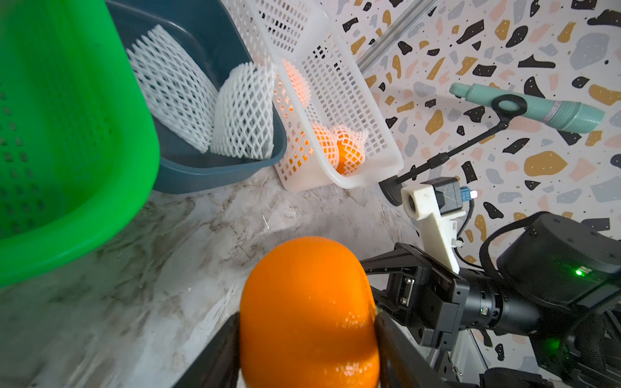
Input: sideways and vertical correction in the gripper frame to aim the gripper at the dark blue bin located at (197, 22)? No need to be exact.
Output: left 139 millimetres / up 154 millimetres
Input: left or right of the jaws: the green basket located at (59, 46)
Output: left
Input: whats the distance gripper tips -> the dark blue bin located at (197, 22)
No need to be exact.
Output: about 350 millimetres
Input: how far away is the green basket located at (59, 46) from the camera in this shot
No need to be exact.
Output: about 134 millimetres
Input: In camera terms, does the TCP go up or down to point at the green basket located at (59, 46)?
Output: up
